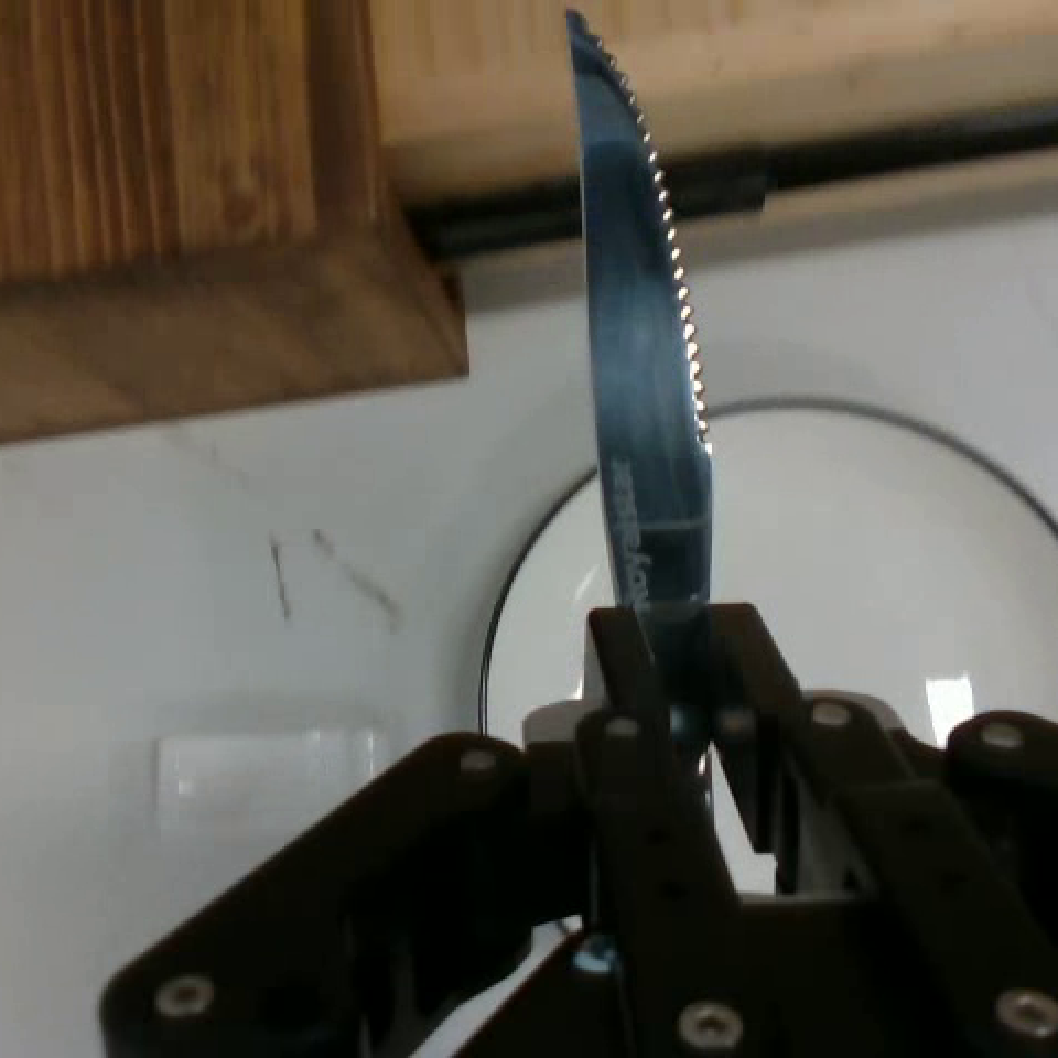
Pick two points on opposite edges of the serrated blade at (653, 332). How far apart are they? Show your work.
True size ≈ 1.5 cm
Edges: (589, 338), (694, 329)
Size in pixels = √((694 - 589)² + (338 - 329)²) = 105 px
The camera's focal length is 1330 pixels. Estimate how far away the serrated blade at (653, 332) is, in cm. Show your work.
Distance from the camera = focal length · true size / size in pixels = 1330 · 1.5 / 105 = 19.0 cm
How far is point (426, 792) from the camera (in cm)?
13.7
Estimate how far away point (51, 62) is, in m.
0.339
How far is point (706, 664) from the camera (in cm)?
18.7
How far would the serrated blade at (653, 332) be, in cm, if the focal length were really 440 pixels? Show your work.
Distance from the camera = focal length · true size / size in pixels = 440 · 1.5 / 105 = 6.3 cm
